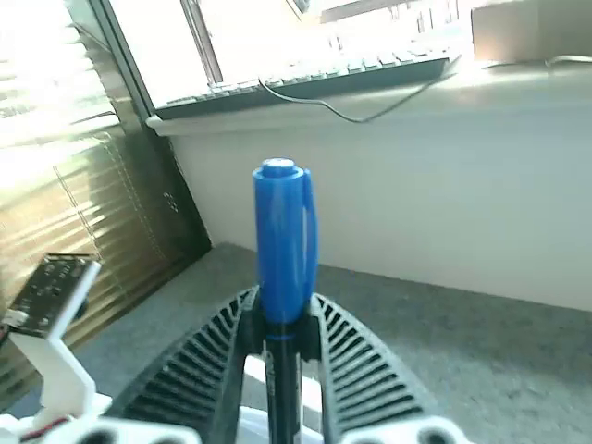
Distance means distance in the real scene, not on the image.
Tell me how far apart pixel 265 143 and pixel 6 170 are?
38.0 centimetres

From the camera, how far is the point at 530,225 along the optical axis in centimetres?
45.4

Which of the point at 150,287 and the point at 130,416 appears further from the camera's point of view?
the point at 150,287

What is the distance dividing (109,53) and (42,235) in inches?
12.35

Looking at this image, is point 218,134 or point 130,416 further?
point 218,134

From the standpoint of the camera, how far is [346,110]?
1.508ft

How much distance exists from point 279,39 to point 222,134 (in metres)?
0.396

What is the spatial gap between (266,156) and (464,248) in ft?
1.012

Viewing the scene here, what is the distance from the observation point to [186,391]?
8.6 cm

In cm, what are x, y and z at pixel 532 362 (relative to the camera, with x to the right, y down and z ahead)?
(23.0, 14.2, 42.7)

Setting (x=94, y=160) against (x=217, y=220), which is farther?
(x=217, y=220)

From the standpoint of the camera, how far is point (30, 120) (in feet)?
2.047

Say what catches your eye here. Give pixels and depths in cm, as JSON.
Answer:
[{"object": "blue pen", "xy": [285, 236], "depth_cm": 10.6}]

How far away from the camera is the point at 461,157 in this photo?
0.457m

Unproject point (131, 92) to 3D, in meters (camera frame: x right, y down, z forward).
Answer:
(-0.299, -0.223, 0.713)

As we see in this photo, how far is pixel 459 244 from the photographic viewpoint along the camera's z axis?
51.9cm

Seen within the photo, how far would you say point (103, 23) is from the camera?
66.3cm

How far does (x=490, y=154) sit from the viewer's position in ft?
1.434
